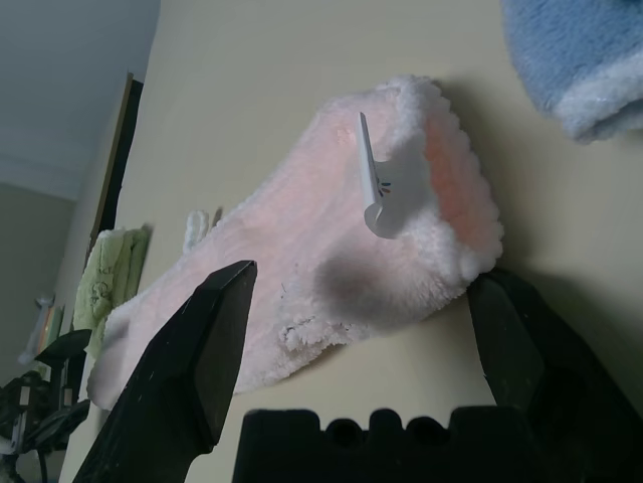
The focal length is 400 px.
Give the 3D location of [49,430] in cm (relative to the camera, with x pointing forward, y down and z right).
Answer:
(42.5, 20.2, -28.7)

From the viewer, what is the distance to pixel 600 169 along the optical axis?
0.348 ft

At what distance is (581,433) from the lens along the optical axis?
0.232 feet

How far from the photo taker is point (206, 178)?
38.4 cm

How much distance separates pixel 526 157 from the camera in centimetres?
12.4

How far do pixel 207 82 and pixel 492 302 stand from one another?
18.76 inches

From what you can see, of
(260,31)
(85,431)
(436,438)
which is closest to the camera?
(436,438)

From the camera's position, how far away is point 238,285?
0.113 meters

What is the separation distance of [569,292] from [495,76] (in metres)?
0.082

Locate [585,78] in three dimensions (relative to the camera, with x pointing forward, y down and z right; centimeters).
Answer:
(8.9, -3.7, 6.1)

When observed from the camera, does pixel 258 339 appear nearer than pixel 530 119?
No

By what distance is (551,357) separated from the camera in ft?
0.252

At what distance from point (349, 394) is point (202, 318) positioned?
89mm

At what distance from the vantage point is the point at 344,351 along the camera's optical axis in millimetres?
168

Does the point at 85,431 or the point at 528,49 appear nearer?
the point at 528,49

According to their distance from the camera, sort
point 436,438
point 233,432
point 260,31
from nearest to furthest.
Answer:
point 436,438 < point 233,432 < point 260,31

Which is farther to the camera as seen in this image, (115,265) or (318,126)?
(115,265)

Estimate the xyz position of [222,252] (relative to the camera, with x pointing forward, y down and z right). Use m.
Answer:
(0.236, 0.006, -0.056)

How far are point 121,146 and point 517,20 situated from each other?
1.382 metres

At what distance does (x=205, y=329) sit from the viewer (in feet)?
0.291

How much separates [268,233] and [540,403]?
0.529 ft

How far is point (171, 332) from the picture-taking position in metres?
0.088

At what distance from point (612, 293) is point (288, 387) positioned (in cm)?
14.0
